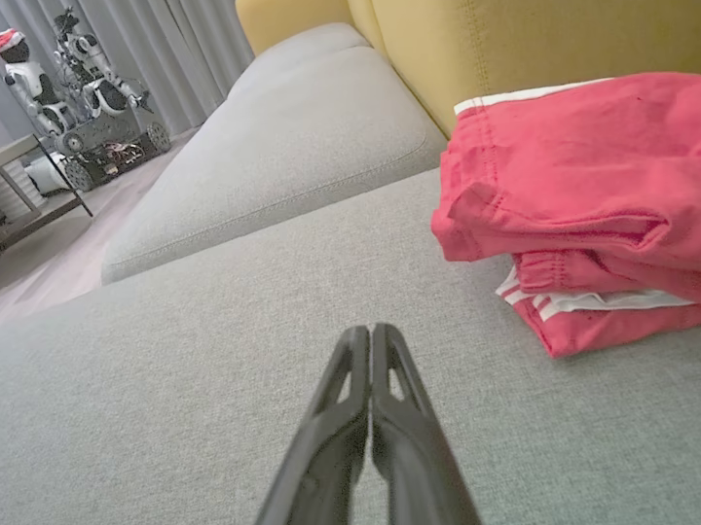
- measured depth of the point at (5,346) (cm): 47
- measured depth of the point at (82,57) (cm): 319
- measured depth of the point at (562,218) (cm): 20
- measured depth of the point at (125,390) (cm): 31
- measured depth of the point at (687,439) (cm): 16
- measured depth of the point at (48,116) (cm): 334
